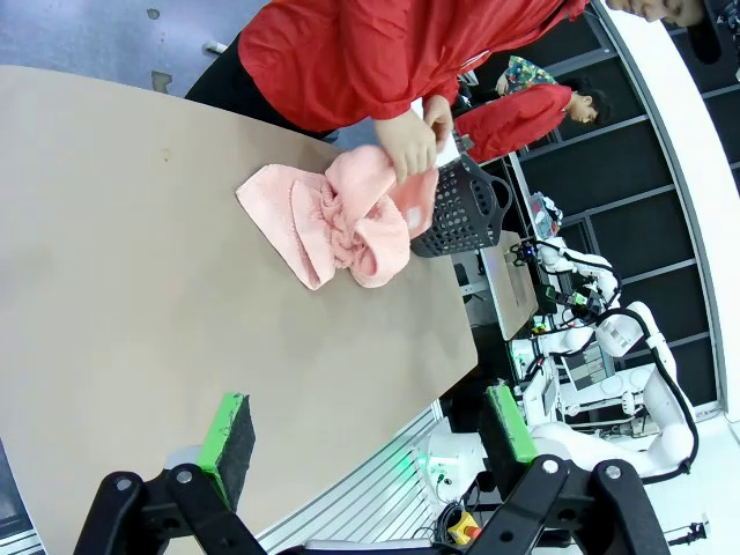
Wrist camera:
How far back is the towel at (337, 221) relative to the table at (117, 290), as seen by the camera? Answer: about 356 mm
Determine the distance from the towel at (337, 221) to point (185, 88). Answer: about 1414 mm
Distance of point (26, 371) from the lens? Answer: about 284 mm
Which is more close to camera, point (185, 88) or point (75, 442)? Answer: point (75, 442)
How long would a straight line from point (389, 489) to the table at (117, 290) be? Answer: about 793 mm
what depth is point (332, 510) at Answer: about 756 mm
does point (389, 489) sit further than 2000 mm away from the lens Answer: no
